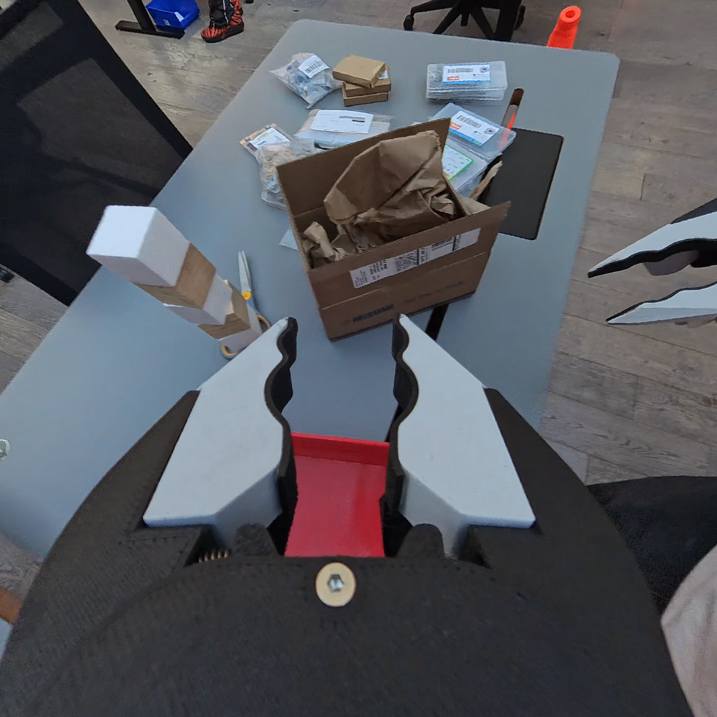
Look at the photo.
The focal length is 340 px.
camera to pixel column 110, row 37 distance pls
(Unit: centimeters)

I'd estimate 230.6 centimeters.

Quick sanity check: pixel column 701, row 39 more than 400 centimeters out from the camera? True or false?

false

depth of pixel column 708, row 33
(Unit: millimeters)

Pixel column 708, row 33 sits about 1867 millimeters away.

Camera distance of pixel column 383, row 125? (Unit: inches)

I'd say 25.2 inches.

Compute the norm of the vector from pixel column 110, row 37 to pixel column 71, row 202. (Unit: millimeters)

It comes to 2917 millimeters.

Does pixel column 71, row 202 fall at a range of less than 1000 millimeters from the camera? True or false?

true

